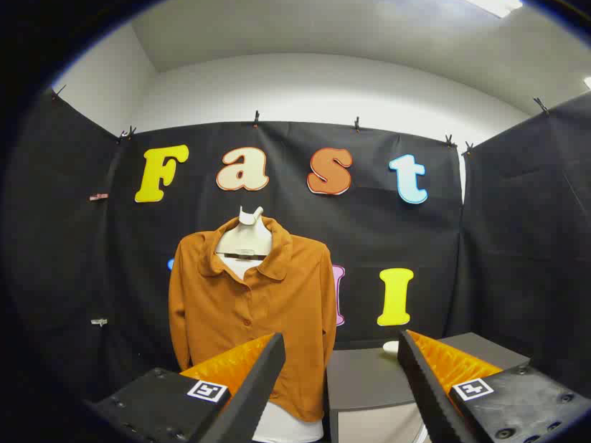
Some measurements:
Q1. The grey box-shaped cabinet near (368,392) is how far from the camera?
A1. Estimated at 35.7 cm.

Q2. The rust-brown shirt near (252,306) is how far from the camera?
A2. Estimated at 51.5 cm.

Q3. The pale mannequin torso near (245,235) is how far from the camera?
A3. Estimated at 57.9 cm.

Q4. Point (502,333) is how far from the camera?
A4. Estimated at 57.4 cm.

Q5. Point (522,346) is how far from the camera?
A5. Estimated at 43.8 cm.

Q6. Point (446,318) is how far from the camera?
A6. Estimated at 91.6 cm.

